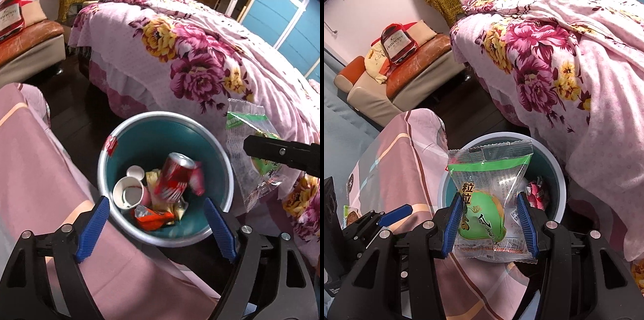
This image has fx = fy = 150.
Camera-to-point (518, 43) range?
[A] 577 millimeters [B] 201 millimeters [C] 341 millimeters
[B] 201 millimeters
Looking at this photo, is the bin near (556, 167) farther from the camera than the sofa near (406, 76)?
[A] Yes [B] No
[B] No
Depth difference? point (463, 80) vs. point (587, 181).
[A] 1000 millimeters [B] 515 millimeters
[A] 1000 millimeters
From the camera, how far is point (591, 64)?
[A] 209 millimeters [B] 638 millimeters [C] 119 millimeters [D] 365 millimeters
[C] 119 millimeters
